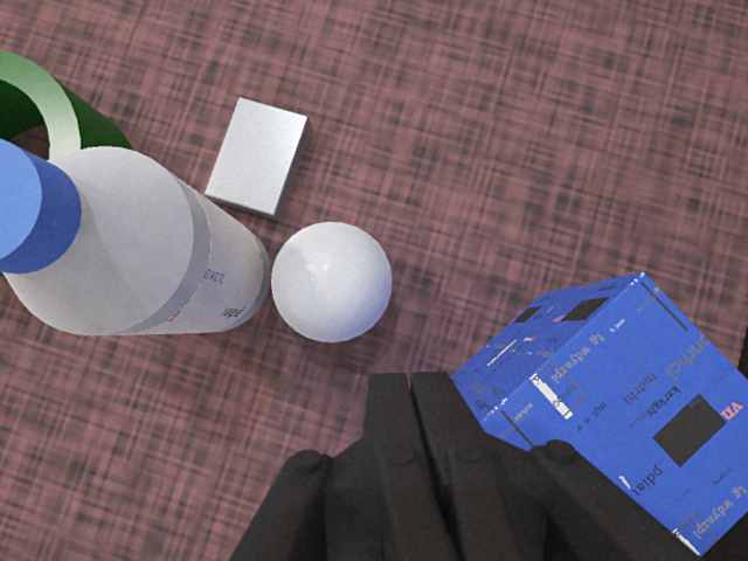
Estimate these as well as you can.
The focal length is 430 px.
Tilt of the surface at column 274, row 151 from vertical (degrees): 90
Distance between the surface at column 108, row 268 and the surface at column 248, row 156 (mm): 125
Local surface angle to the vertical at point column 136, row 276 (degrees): 33
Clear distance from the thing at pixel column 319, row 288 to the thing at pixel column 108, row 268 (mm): 9
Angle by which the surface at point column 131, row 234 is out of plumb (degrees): 33
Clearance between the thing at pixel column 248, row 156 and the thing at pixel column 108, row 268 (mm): 7
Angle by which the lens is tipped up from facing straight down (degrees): 6
